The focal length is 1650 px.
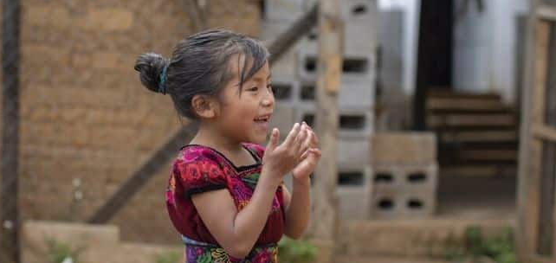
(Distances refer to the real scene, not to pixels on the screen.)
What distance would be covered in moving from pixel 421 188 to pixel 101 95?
2658mm

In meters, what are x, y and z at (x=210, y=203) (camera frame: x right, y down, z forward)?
(-0.16, 0.17, 3.99)

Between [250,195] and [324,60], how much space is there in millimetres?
4837

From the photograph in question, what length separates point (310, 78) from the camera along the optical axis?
10.9 m

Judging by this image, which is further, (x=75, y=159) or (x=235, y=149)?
(x=75, y=159)

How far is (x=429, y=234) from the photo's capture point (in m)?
11.2

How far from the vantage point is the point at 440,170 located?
17769 millimetres

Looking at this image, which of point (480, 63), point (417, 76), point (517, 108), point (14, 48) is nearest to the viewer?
point (14, 48)

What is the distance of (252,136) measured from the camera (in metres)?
4.17

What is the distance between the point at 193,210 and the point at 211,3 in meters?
6.06

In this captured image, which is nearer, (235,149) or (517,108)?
(235,149)

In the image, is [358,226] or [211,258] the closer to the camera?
[211,258]

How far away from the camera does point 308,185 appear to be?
422 cm

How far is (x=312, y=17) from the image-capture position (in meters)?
9.35

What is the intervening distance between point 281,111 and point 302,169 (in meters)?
6.67

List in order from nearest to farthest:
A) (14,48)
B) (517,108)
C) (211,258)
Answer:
(211,258) → (14,48) → (517,108)

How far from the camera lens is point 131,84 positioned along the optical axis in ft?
33.6

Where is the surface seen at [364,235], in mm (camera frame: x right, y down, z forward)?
(570, 691, 10946)

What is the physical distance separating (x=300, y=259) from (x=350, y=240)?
192 cm

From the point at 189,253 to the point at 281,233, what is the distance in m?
0.26

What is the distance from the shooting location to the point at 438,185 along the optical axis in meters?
15.4

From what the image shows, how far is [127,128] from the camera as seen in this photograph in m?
10.3

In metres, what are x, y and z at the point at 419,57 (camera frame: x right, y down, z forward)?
(1.53, -0.80, 17.90)
